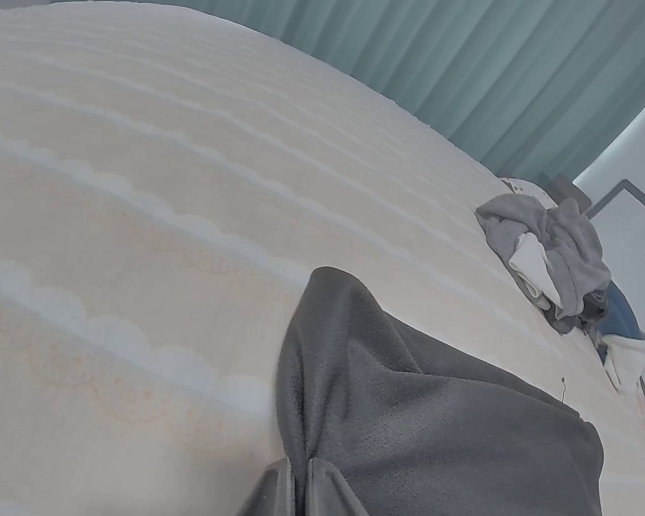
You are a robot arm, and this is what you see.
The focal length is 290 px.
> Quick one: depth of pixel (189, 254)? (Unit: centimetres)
13.5 centimetres
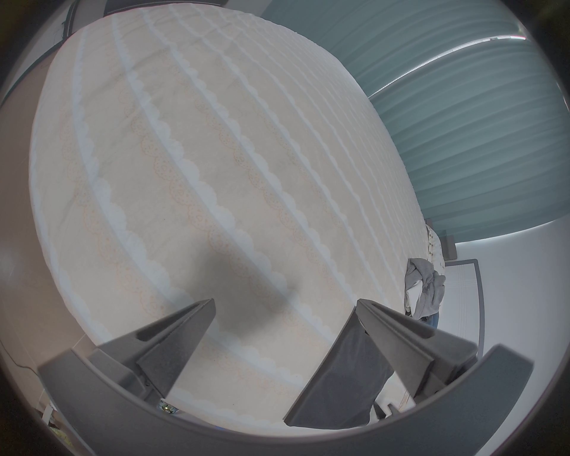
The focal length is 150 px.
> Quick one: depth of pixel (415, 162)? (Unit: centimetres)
105.4 centimetres
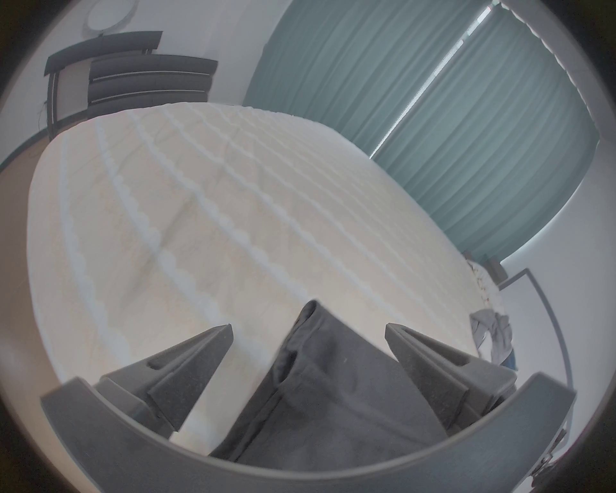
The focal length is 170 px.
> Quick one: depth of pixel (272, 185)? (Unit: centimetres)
26.9 centimetres
